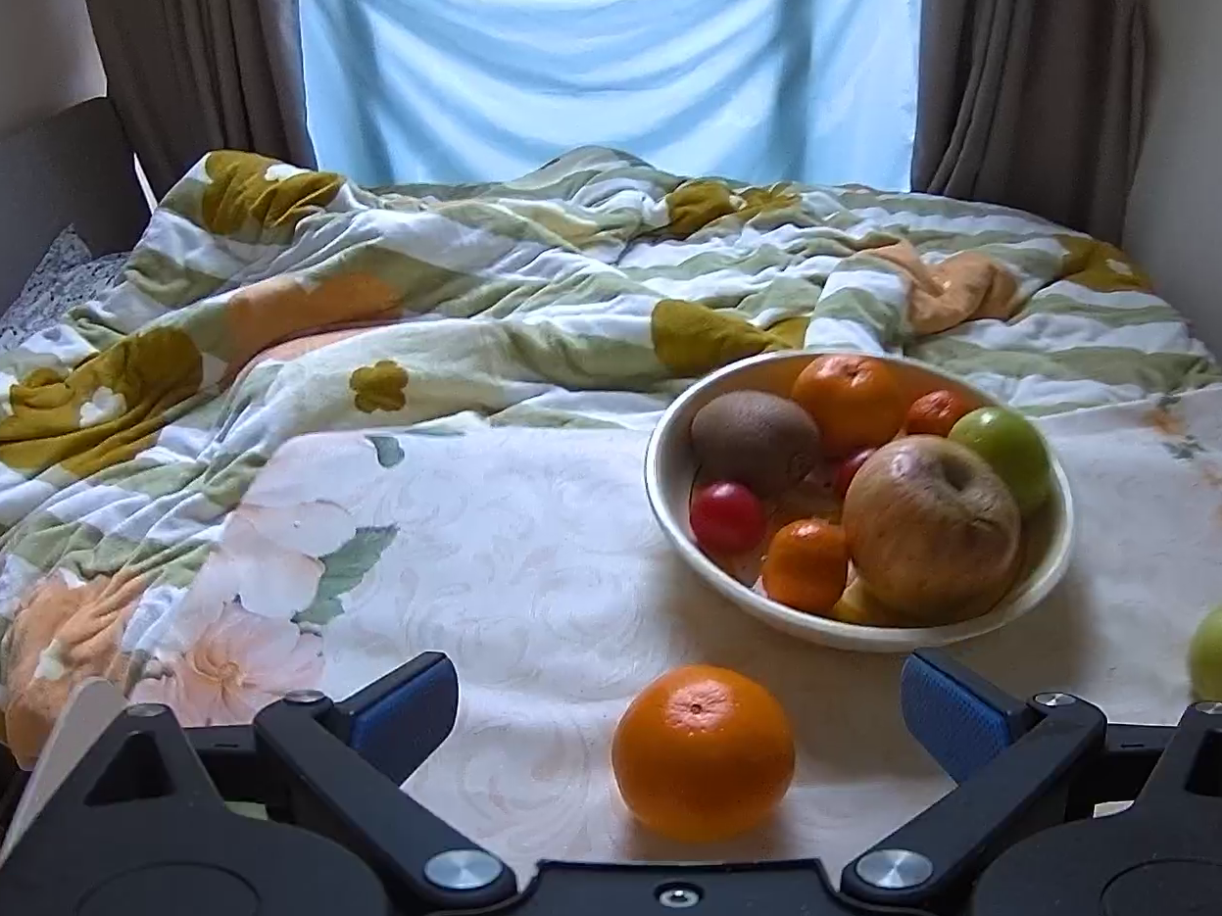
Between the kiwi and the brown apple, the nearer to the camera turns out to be the brown apple.
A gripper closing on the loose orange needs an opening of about 0.057 m.
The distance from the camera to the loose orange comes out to 0.204 m.
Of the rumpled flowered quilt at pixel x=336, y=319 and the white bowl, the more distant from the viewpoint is the rumpled flowered quilt.
